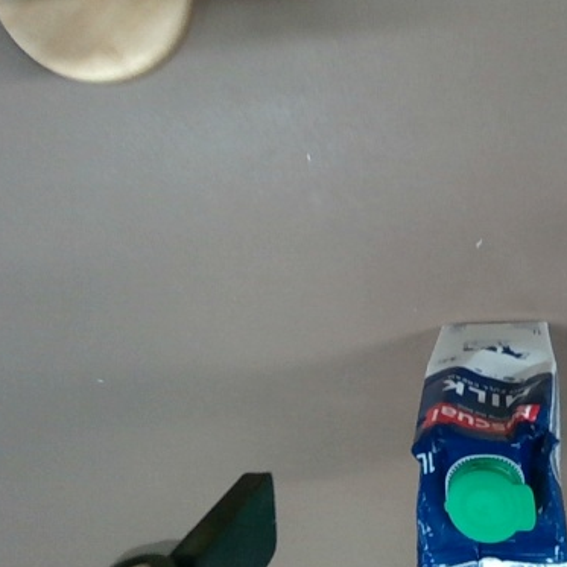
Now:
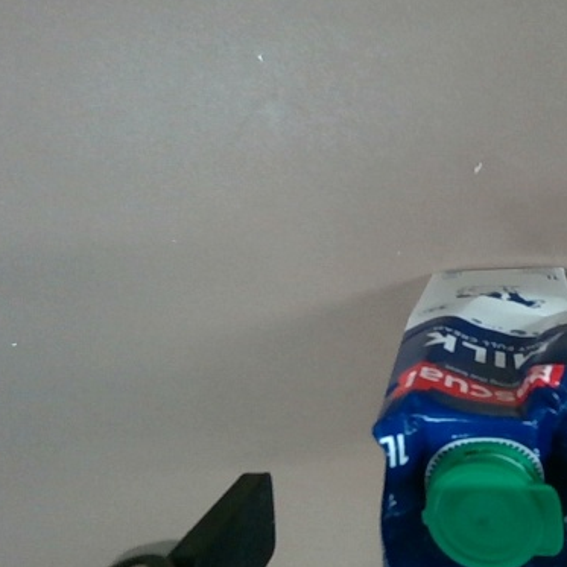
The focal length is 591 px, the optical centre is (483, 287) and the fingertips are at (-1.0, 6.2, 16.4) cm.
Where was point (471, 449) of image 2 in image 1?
[476, 462]
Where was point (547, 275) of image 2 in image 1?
[533, 330]
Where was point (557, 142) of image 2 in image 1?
[542, 223]
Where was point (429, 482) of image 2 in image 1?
[448, 484]
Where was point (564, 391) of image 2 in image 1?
[538, 423]
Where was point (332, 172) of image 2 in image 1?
[362, 246]
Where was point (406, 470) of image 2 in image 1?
[433, 476]
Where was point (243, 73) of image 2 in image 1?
[295, 168]
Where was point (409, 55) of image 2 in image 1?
[426, 157]
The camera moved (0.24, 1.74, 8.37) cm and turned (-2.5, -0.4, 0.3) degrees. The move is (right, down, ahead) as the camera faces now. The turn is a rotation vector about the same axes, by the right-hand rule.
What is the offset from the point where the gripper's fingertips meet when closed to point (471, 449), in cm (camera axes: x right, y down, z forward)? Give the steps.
Same point in image 1: (476, 462)
Lens distortion: small, but the point shifts too little to triangulate reliably
Depth by eye: about 15.0 cm
Right of the camera = (x - centre x) * depth / focal length = (471 - 483) * 15.0 / 591 = -0.3 cm
Down from the camera = (y - centre y) * depth / focal length = (449 - 287) * 15.0 / 591 = 4.1 cm
Offset = (right, down, depth) - fingertips = (-0.3, 4.1, 15.0) - (-1.0, 6.2, 16.4) = (0.7, -2.1, -1.4) cm
Would the fingertips close on that exact spot? no
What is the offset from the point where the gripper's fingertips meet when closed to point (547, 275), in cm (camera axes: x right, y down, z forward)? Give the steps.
Same point in image 1: (533, 330)
Lens distortion: small
With the camera's turn undone = (533, 330) rotated by (2.5, 0.4, -0.3) degrees = (537, 304)
Shift in y = 304 - 275 = 29 px
Pixels from centre = 304 - 287 = 17 px
Depth = (focal length * move down - pixels from centre * move ahead) / shift = (591 * 1.74 - 17 * 8.37) / 29 = (1028.34 - 142.29) / 29 = 886.05 / 29 = 30.6 cm
Right of the camera = (x - centre x) * depth / focal length = (547 - 483) * 30.6 / 591 = 3.3 cm
Down from the camera = (y - centre y) * depth / focal length = (275 - 287) * 30.6 / 591 = -0.6 cm
Offset = (right, down, depth) - fingertips = (3.3, -0.6, 30.6) - (-1.0, 6.2, 16.4) = (4.3, -6.8, 14.2) cm
Would the fingertips close on that exact spot? no
